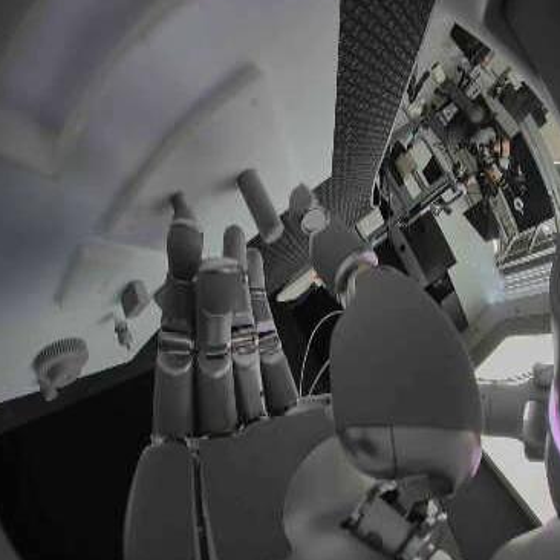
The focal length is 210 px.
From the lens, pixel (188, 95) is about 3 in away.
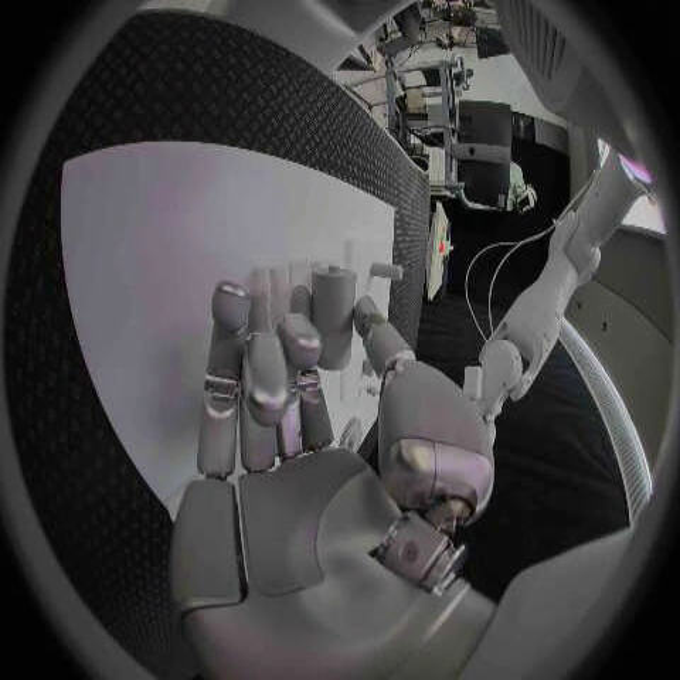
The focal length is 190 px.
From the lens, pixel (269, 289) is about 5 in away.
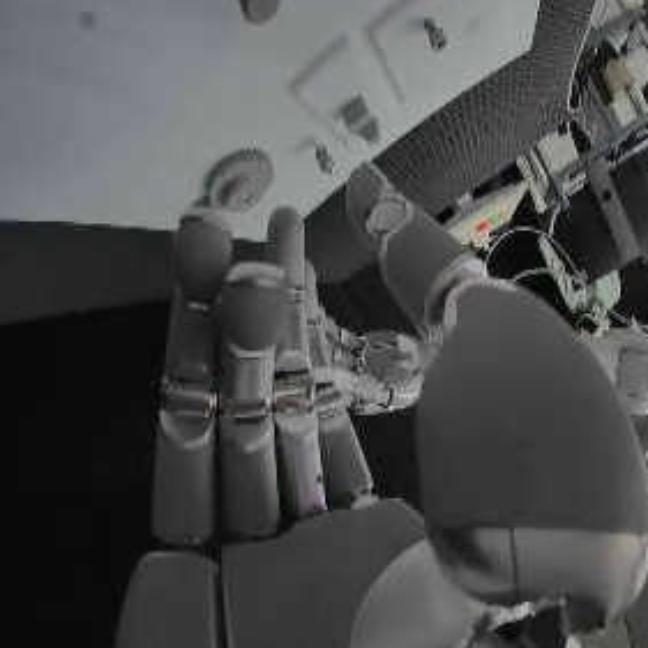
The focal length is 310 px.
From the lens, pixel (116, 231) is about 9 in away.
